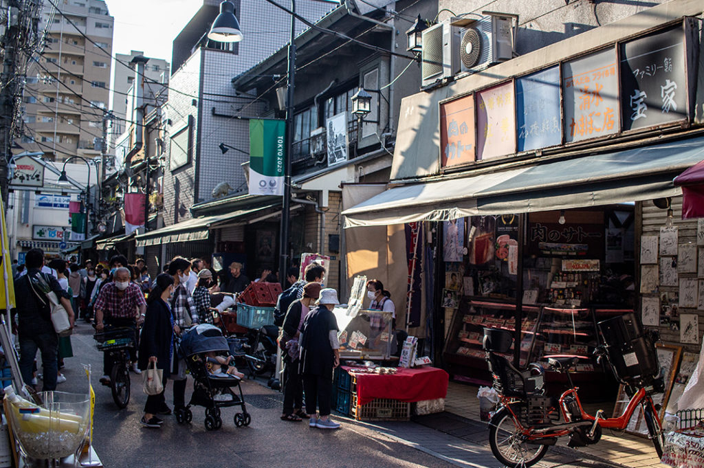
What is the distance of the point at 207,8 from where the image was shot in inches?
1150

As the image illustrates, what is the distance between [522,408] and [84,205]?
164 feet

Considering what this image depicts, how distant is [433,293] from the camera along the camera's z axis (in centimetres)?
1215

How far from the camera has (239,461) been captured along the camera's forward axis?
644 centimetres

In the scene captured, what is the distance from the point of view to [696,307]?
7434 millimetres

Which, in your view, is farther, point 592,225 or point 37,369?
point 37,369

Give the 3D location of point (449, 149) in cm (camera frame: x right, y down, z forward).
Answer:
(177, -153, 1156)

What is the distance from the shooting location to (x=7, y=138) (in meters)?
14.6

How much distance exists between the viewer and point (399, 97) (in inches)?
600

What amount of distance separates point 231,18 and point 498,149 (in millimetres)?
7091

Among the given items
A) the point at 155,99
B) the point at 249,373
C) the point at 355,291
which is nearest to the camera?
the point at 355,291

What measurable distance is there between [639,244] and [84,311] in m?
20.7

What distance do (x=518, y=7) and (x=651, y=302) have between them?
5.52m

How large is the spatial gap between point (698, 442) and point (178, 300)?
22.4 ft

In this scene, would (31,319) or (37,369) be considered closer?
(31,319)

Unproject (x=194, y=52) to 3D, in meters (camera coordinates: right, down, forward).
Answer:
(-6.52, -7.50, 26.41)

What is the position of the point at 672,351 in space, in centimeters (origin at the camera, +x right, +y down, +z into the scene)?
(380, 140, 758)

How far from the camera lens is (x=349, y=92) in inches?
695

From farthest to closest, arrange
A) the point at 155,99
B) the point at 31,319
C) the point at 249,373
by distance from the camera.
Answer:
the point at 155,99 → the point at 249,373 → the point at 31,319

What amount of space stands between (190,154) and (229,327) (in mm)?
15165

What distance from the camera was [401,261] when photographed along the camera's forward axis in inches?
473

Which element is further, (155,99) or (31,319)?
(155,99)

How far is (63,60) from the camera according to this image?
243ft
